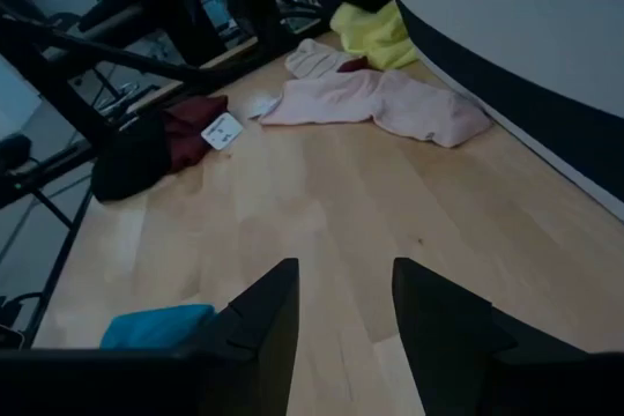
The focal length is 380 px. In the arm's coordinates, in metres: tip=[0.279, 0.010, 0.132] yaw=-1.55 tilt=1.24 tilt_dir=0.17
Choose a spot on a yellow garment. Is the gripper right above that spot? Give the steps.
Yellow garment: at (372, 32)
Spot straight below the gripper: below the picture
Gap right in the picture ≈ 0.040 m
Gap up in the picture ≈ 0.423 m
Picture right, in the arm's axes = (cos(yaw), sin(yaw)) = (cos(-1.55), sin(-1.55)) = (0.021, -1.000)
Picture up, in the arm's axes = (-sin(yaw), cos(yaw)) = (1.000, 0.021)
Move = gap right × picture right + gap up × picture up = 0.040 × (0.021, -1.000) + 0.423 × (1.000, 0.021) = (0.424, -0.031) m
Goal = tip + move = (0.279, 0.010) + (0.424, -0.031) = (0.703, -0.021) m
Distance to move = √(0.424² + (-0.031)²) = 0.425 m
Lined up (within 0.02 m)? 0.425 ≥ 0.02, so no
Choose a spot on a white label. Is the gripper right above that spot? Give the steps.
White label: at (223, 131)
Spot straight below the gripper: below the picture
Gap right in the picture ≈ -0.185 m
Gap up in the picture ≈ 0.384 m
Picture right, in the arm's axes = (cos(yaw), sin(yaw)) = (cos(-1.55), sin(-1.55)) = (0.021, -1.000)
Picture up, in the arm's axes = (-sin(yaw), cos(yaw)) = (1.000, 0.021)
Move = gap right × picture right + gap up × picture up = -0.185 × (0.021, -1.000) + 0.384 × (1.000, 0.021) = (0.380, 0.193) m
Goal = tip + move = (0.279, 0.010) + (0.380, 0.193) = (0.659, 0.203) m
Distance to move = √(0.380² + 0.193²) = 0.426 m
Lined up (within 0.02 m)? 0.426 ≥ 0.02, so no
